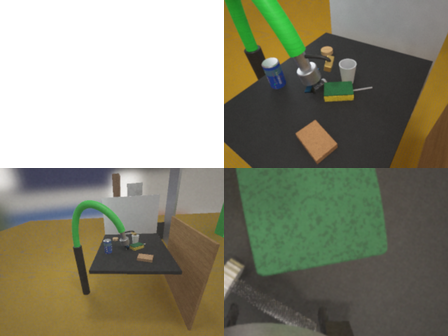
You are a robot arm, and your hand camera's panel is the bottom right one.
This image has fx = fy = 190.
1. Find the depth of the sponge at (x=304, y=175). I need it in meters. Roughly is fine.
About 0.09 meters.
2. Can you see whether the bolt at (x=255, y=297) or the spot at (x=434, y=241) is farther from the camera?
The spot at (x=434, y=241).
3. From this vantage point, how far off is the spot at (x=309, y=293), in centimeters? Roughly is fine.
About 14 centimeters.
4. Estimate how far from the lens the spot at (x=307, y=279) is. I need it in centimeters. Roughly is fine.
About 14 centimeters.
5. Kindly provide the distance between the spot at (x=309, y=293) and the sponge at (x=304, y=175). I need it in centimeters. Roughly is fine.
About 8 centimeters.
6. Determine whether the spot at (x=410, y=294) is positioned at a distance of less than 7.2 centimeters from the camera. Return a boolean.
False
